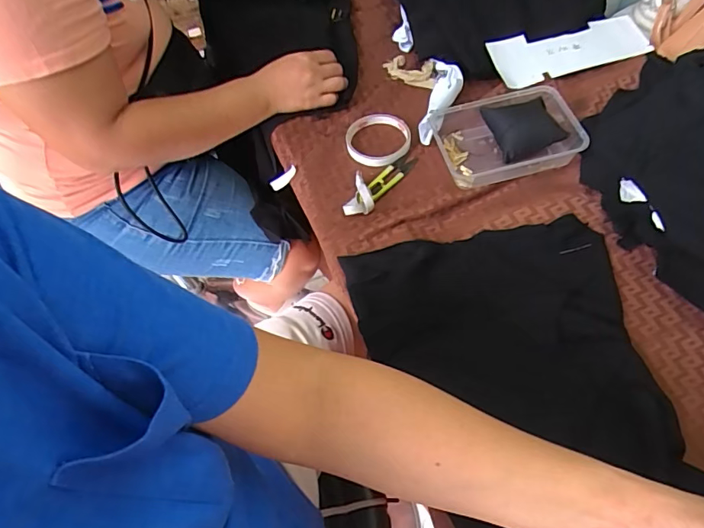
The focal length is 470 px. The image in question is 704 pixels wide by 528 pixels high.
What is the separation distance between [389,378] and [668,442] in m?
0.277

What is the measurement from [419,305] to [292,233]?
381 millimetres

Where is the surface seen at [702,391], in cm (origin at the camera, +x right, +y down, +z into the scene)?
(34.6, 12.5, 43.2)

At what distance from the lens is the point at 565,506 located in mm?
293

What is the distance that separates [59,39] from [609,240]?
0.634 m

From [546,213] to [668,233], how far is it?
135 mm

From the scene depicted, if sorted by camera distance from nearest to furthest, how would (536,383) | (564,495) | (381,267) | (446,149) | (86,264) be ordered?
(86,264)
(564,495)
(536,383)
(381,267)
(446,149)

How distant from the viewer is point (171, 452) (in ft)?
0.916

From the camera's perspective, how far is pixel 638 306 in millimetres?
483

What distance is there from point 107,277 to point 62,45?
38.4cm

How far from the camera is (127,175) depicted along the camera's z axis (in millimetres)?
752

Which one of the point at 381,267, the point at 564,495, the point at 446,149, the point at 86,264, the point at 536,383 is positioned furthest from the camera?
the point at 446,149

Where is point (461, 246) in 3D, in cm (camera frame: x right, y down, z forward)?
(12.7, -2.1, 53.0)

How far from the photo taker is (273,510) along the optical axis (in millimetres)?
398

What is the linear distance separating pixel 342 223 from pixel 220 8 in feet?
1.702

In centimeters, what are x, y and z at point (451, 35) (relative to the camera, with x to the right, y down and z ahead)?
(16.7, -37.9, 76.6)

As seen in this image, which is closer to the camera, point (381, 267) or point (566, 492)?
point (566, 492)

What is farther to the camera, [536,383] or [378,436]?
[536,383]

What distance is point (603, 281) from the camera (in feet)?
1.635

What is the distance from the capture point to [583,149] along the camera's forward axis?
0.548 metres

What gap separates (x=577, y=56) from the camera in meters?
0.642

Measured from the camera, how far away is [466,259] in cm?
51.5

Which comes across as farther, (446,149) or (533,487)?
(446,149)
